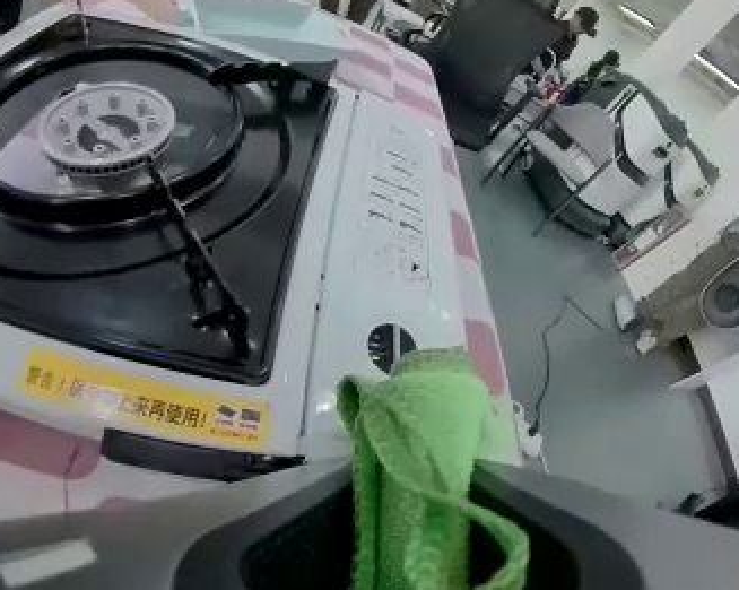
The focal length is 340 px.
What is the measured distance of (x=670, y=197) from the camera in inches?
78.45

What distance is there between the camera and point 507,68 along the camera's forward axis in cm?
133.1

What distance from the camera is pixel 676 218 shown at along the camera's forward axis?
1889mm

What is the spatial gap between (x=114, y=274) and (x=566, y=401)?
1684 mm

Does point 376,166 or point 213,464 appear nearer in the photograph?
point 213,464

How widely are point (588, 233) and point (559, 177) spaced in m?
0.544

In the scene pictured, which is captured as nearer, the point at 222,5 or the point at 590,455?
the point at 222,5

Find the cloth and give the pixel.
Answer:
(414, 521)

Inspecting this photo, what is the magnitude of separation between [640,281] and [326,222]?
2.866 metres

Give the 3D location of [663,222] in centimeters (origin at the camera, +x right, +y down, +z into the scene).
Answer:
(219.2, -56.3, 197.7)

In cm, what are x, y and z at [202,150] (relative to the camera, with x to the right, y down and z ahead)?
(-8.0, -6.7, 14.9)

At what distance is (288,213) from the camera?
0.151 m

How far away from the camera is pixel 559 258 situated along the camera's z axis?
6.458 feet

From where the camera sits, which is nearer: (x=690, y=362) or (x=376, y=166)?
(x=376, y=166)

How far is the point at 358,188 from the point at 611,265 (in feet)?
9.204

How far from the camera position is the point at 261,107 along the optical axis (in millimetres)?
182

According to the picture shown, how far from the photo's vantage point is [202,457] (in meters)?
0.096

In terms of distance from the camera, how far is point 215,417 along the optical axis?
0.100 m
